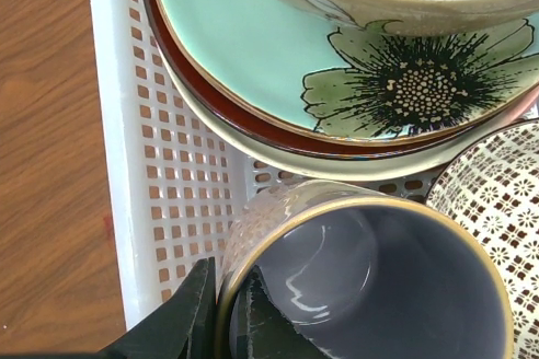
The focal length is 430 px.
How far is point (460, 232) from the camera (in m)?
0.119
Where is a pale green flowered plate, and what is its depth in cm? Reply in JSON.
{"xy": [332, 80], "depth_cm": 19.1}
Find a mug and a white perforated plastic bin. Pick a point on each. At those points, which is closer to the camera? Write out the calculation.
Mug: at (376, 277), depth: about 18.3 cm
White perforated plastic bin: at (179, 182), depth: about 23.2 cm
Comparison: 18.3 < 23.2
Closer: mug
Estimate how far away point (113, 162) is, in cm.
20.3
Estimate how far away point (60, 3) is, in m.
0.336
